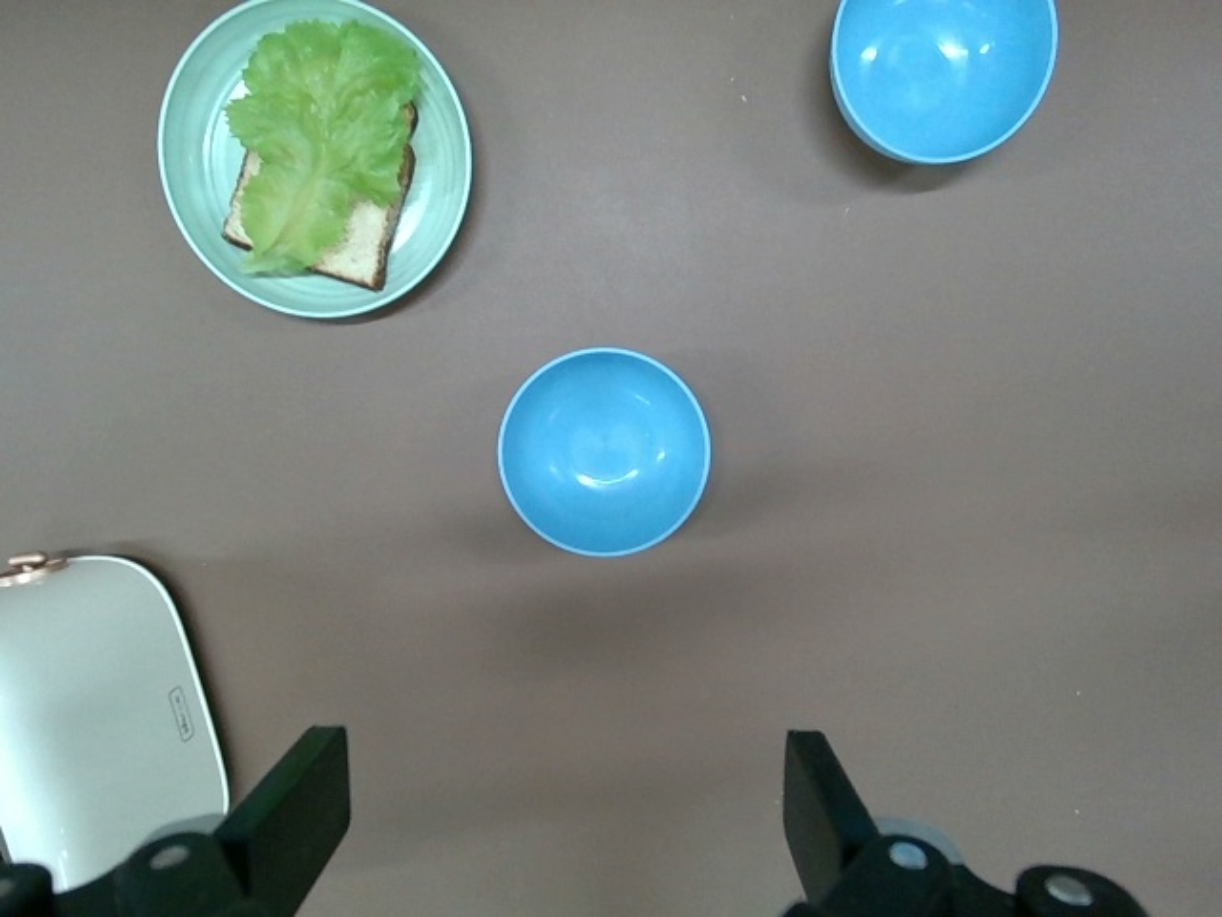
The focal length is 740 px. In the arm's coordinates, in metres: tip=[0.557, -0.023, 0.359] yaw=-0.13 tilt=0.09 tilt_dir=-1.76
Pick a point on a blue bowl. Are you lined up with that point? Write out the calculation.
Blue bowl: pixel (604, 453)
Where the gripper would land: (604, 466)
Gap right in the image ≈ 0.000 m
Gap up in the image ≈ 0.009 m
Image right, in the arm's axes = (cos(yaw), sin(yaw)) = (cos(-0.13), sin(-0.13)) = (0.992, -0.130)
Image up, in the arm's axes = (-sin(yaw), cos(yaw)) = (0.130, 0.992)
Move = gap right × image right + gap up × image up = 0.000 × (0.992, -0.130) + 0.009 × (0.130, 0.992) = (0.001, 0.009) m
Goal = tip + move = (0.557, -0.023) + (0.001, 0.009) = (0.558, -0.014) m
Length of the move = √(0.001² + 0.009²) = 0.009 m
Lined up (within 0.02 m)? 0.009 < 0.02, so yes
